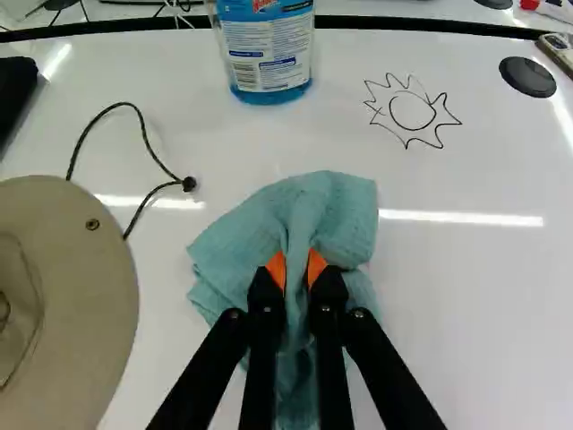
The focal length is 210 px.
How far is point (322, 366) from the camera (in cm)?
9.5
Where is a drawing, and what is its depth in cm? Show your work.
Location: (413, 111)
Edge pixels: (367, 80), (439, 130)
Size in pixels = √((439 − 367)² + (130 − 80)²) = 88 px
True size ≈ 12.3 cm
Depth = focal length × true size ÷ size in pixels = 210 × 12.3 ÷ 88 = 29.4 cm
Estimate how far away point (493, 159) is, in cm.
26.1
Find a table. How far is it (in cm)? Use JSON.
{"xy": [474, 313], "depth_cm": 20.1}
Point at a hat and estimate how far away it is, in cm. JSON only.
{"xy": [94, 305], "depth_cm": 19.8}
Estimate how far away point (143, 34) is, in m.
0.35
